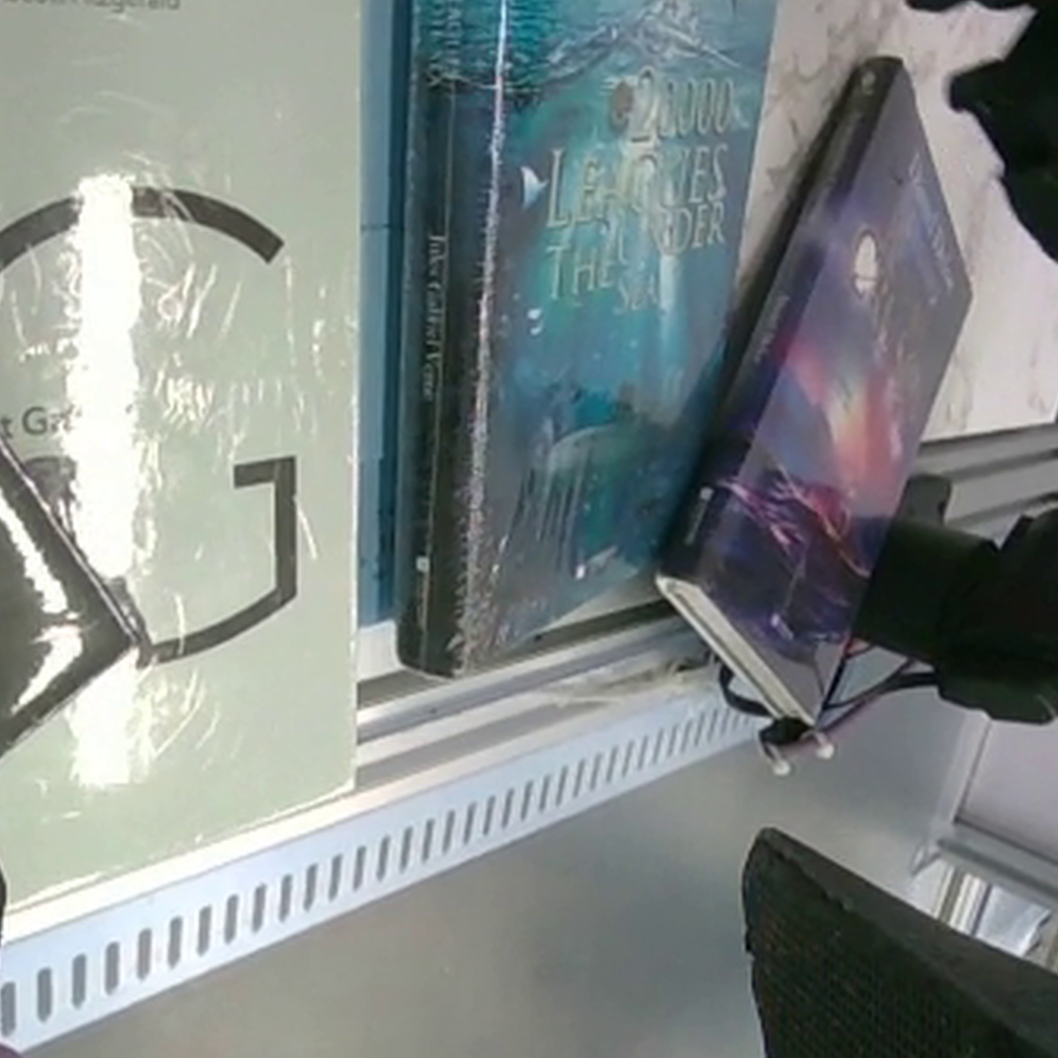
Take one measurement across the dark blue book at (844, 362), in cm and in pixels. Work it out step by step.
Real size ≈ 21.7 cm
Opposite edges: (729, 666), (927, 146)
Apparent size = √((927 - 729)² + (666 - 146)²) = 556 px
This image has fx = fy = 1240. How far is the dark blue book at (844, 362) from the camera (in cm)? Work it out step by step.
Distance = focal length · real size / apparent size = 1240 · 21.7 / 556 = 48.4 cm
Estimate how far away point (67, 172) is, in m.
0.239
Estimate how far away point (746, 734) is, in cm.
60.4
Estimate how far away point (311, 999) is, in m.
0.439
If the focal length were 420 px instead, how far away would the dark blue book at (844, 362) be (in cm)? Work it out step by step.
Distance = focal length · real size / apparent size = 420 · 21.7 / 556 = 16.4 cm
